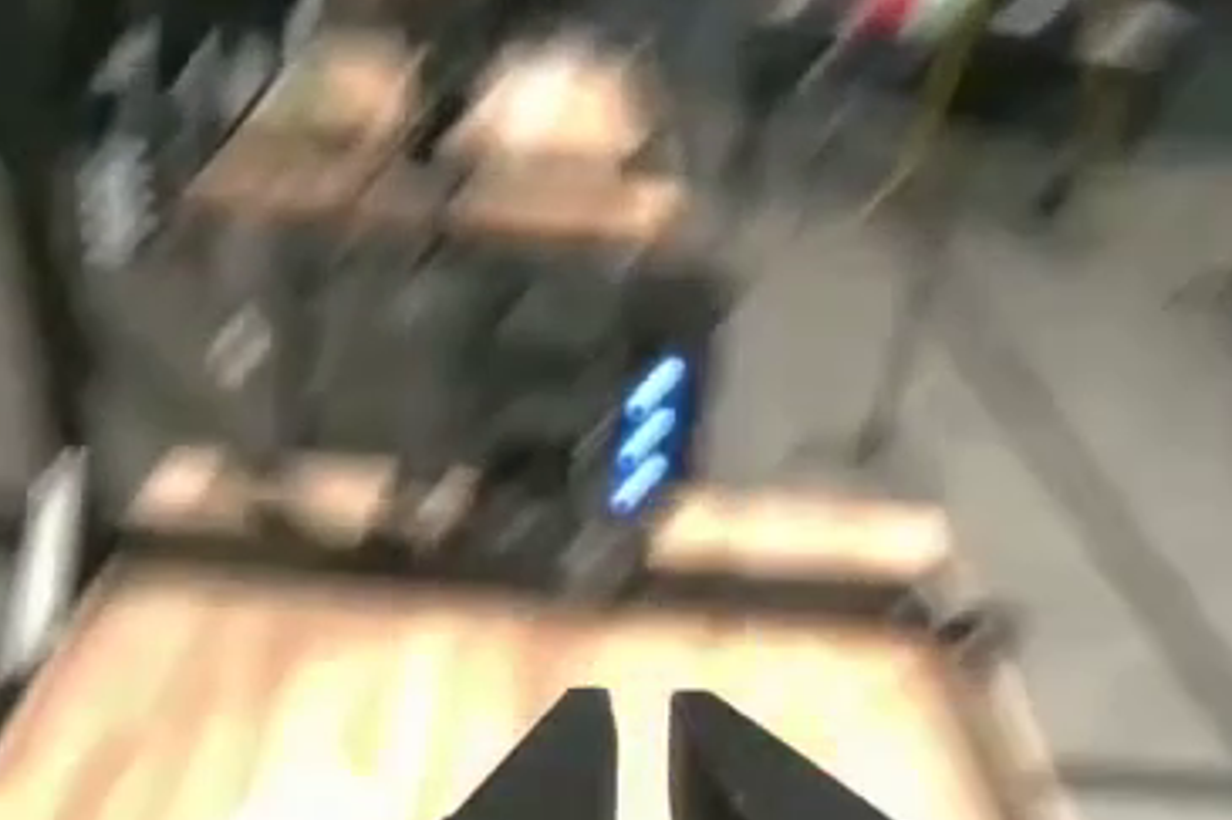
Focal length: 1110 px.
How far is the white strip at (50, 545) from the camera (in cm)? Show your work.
Physical size ≈ 17.1 cm
Opposite edges: (28, 669), (68, 450)
Size in the image = √((68 − 28)² + (669 − 450)²) = 223 px
Distance from the camera = focal length × physical size ÷ size in the image = 1110 × 17.1 ÷ 223 = 85.1 cm
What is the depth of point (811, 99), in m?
3.61
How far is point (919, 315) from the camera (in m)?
3.50
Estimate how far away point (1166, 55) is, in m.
3.62
